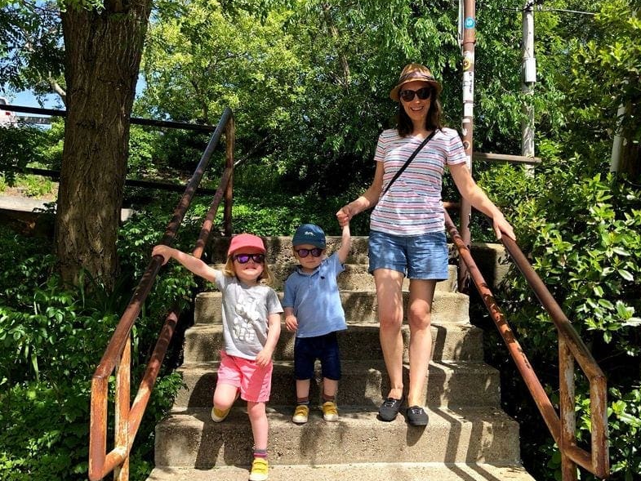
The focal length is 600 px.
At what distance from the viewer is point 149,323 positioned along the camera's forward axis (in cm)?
385

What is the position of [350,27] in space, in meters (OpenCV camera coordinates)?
(0.54, -3.79, 10.57)

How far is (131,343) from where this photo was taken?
3.60 metres

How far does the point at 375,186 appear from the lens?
3.21m

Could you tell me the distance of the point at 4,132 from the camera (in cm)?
516

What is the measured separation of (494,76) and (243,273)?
6.95m

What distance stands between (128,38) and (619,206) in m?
3.23

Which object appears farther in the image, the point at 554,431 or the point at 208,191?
the point at 208,191

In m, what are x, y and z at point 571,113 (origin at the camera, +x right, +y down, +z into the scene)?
(1.51, -0.77, 3.59)

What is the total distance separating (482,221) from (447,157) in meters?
5.21

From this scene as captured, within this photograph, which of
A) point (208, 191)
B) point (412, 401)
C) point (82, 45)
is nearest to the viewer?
point (412, 401)

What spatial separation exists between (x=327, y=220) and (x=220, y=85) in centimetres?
489

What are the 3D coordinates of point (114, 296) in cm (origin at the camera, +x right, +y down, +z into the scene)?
(-139, 37, 405)

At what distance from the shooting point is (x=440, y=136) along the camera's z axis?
3.03m

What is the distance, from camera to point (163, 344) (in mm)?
3032

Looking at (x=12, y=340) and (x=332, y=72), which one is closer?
(x=12, y=340)

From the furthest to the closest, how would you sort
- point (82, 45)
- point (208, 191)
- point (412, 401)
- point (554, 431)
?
point (208, 191) → point (82, 45) → point (412, 401) → point (554, 431)

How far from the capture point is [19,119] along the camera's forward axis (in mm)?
6173

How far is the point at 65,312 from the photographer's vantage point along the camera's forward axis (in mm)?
3618

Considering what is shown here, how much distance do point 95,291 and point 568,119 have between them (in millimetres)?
3260

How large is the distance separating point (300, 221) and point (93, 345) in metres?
5.18

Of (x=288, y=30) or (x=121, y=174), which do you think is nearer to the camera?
(x=121, y=174)

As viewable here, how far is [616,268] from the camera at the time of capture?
2827mm
